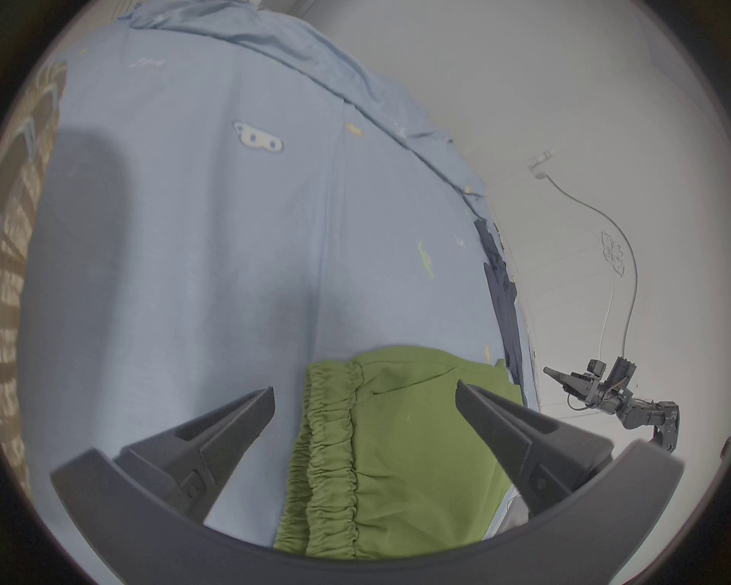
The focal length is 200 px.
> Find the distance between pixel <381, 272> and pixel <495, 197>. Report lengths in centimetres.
That's roughly 129.5 centimetres.
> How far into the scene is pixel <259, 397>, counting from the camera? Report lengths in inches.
Estimated at 2.9 inches.
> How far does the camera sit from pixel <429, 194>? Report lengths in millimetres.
Pixel <429, 194> sits about 368 millimetres away.
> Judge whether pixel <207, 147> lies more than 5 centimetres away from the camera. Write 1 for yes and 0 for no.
1
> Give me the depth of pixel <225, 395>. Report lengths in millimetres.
About 77 millimetres.
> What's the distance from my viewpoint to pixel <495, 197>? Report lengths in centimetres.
Pixel <495, 197> sits about 102.3 centimetres away.
